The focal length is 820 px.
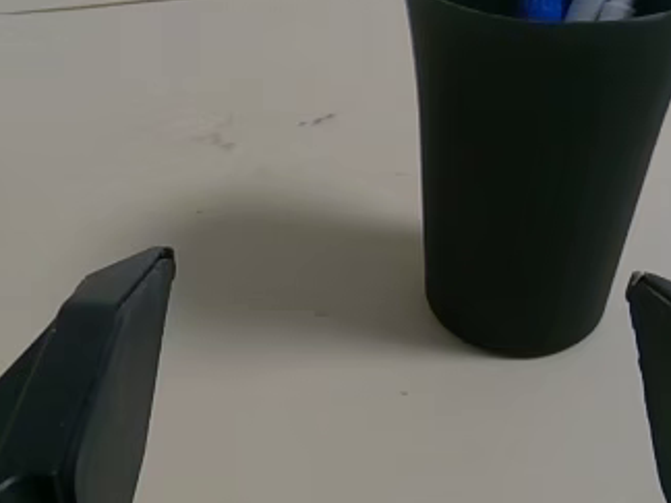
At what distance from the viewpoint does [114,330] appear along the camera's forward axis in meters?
0.10

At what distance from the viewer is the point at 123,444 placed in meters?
0.10

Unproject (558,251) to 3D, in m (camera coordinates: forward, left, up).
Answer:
(0.230, -0.062, 0.000)

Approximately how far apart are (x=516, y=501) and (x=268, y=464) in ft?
0.23

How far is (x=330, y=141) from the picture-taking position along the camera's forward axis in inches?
14.74

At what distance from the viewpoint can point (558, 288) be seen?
0.795ft

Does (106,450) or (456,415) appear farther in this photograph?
(456,415)

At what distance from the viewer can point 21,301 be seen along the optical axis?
0.977 ft

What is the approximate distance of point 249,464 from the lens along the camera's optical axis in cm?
24.0

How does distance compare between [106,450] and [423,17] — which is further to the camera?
[423,17]

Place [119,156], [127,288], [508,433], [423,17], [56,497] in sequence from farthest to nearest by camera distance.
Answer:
[119,156] > [508,433] > [423,17] > [127,288] > [56,497]

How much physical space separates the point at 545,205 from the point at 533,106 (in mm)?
33

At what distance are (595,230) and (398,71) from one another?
21.9 centimetres

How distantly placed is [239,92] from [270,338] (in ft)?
0.58

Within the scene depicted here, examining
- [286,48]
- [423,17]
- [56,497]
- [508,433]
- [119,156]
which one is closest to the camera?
[56,497]

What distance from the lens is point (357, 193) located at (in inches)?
13.49

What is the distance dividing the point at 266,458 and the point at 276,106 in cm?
20.8

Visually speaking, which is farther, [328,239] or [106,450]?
[328,239]

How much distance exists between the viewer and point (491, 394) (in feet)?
0.84

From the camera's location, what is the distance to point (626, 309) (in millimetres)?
284

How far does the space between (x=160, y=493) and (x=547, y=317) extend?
4.99 inches

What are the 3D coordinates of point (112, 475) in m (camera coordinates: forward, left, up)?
(0.093, 0.025, -0.026)

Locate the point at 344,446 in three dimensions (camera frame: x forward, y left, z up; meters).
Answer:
(0.244, -0.003, -0.058)
